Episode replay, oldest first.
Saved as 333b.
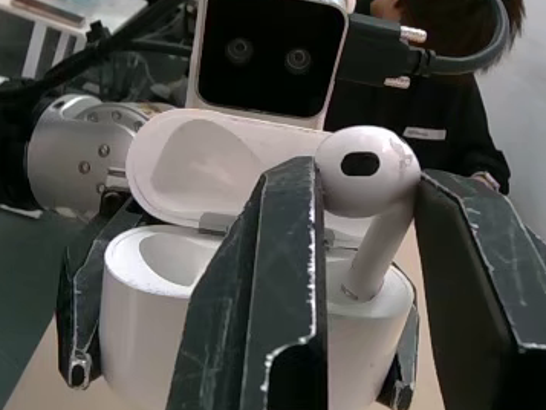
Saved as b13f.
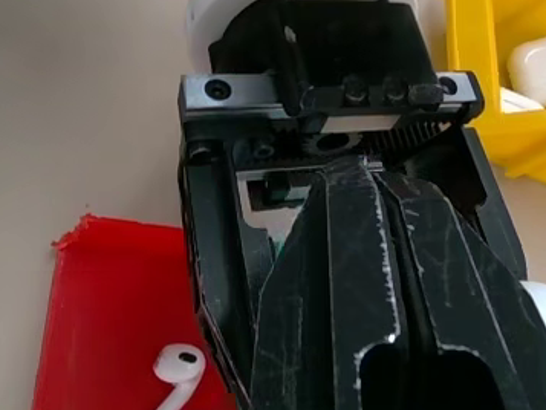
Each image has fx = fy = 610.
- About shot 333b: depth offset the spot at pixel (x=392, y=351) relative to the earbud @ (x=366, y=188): 2.4 centimetres
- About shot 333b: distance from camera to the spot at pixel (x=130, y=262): 12.0 centimetres
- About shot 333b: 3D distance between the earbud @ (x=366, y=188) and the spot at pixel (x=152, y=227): 6.3 centimetres
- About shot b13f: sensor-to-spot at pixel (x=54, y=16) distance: 26.3 centimetres
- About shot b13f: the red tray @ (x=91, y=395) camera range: 22.0 centimetres
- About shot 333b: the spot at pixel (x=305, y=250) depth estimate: 7.0 centimetres
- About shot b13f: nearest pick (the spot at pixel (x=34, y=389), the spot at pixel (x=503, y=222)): the spot at pixel (x=503, y=222)
